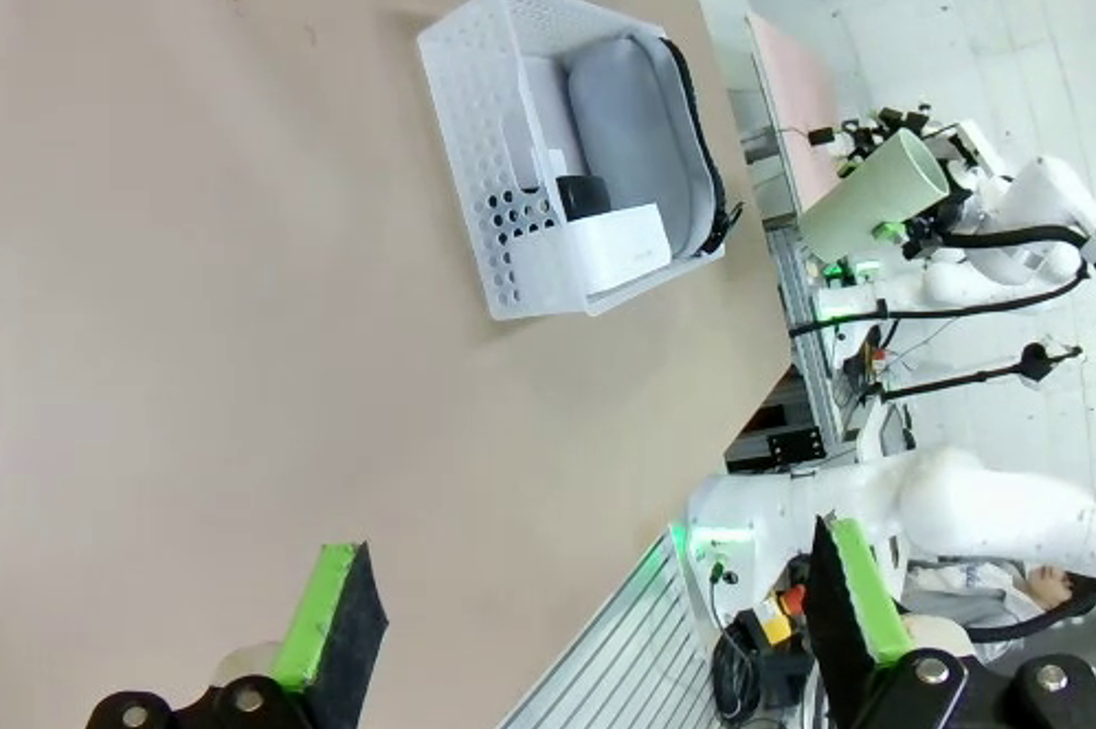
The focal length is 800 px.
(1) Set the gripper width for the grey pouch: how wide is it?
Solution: Roughly 98 mm
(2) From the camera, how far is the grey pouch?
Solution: Roughly 632 mm
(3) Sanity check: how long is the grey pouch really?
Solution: Roughly 190 mm
